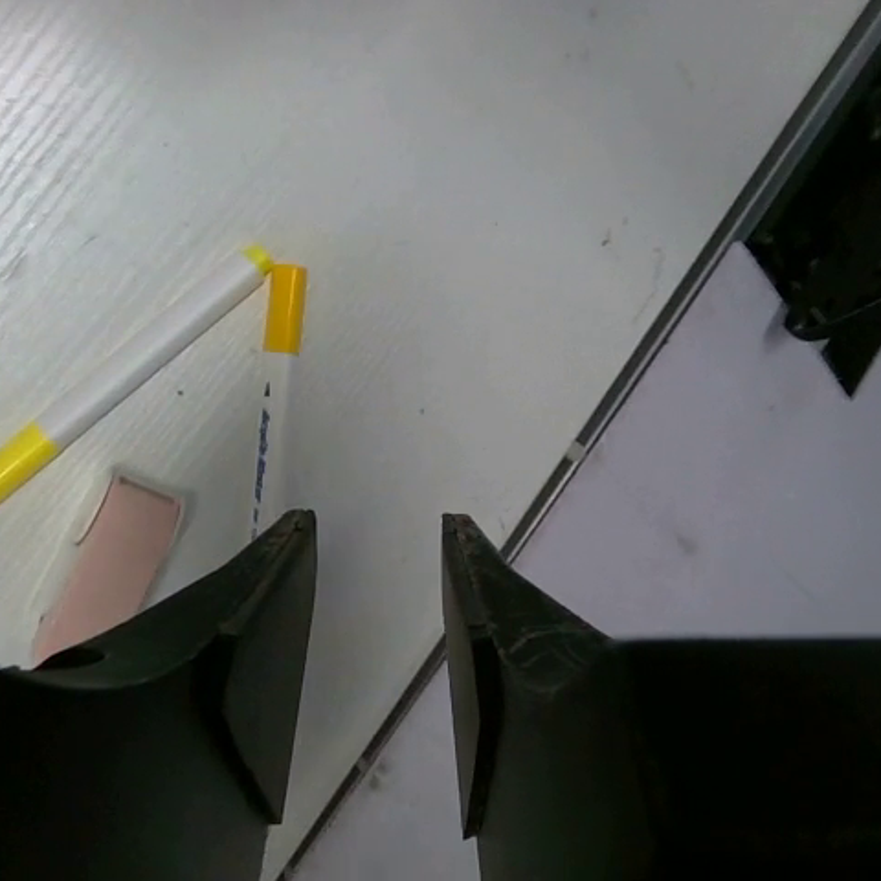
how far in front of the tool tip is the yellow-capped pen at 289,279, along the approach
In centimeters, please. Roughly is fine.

About 12 cm.

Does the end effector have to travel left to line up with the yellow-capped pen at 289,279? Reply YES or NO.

YES.

